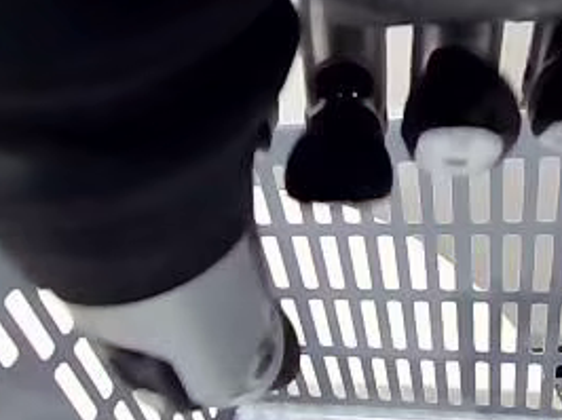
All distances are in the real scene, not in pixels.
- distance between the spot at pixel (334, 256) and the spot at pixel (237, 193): 25.7 cm
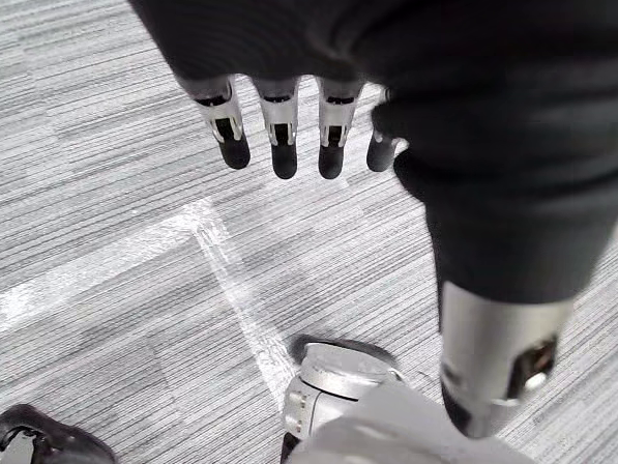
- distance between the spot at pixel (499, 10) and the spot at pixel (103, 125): 63.1 cm
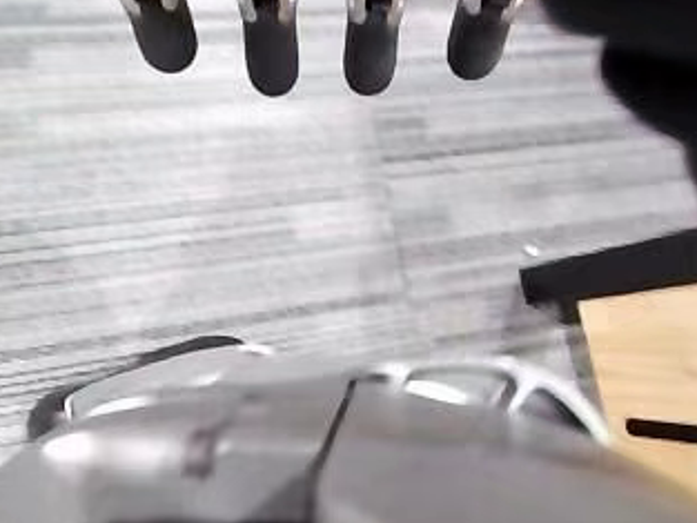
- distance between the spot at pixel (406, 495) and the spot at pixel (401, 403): 3.2 cm
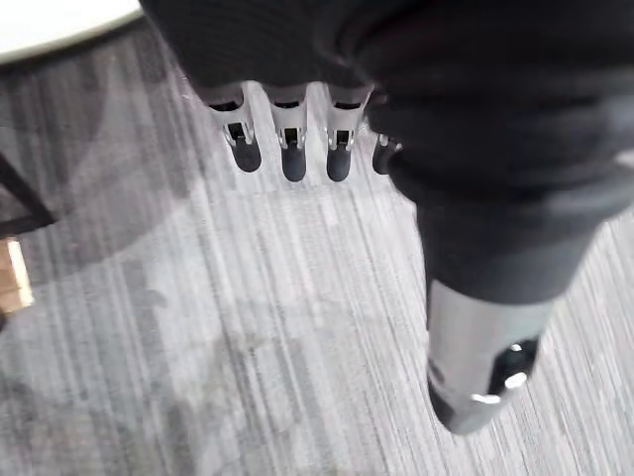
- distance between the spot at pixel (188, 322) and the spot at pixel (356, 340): 31.2 cm
